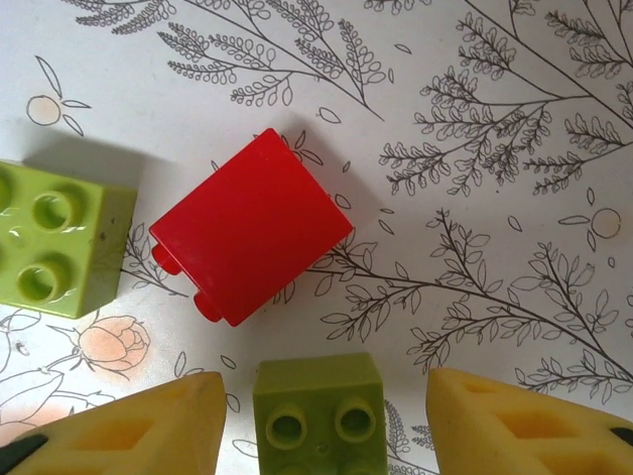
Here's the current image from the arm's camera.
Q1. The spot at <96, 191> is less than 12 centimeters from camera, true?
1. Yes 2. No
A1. 1

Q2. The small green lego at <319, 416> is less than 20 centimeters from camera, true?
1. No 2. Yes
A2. 2

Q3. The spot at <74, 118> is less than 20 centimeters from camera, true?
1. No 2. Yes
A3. 2

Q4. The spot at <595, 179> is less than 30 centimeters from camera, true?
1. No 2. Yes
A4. 2

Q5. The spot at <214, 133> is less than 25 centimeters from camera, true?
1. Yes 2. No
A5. 1

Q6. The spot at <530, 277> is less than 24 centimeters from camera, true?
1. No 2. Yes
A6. 2

